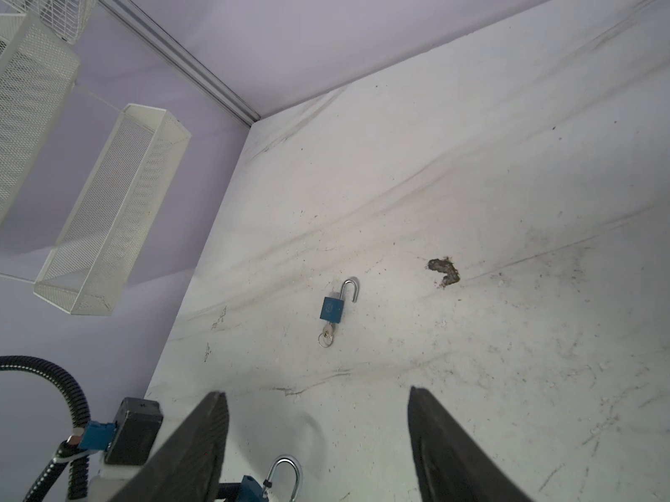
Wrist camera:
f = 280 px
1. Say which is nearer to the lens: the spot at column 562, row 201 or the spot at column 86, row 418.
the spot at column 86, row 418
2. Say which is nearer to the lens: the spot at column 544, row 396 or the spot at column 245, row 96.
the spot at column 544, row 396
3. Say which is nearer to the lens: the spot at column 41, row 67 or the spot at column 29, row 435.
the spot at column 41, row 67
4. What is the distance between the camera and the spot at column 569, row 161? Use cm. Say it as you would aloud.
twenty-three centimetres
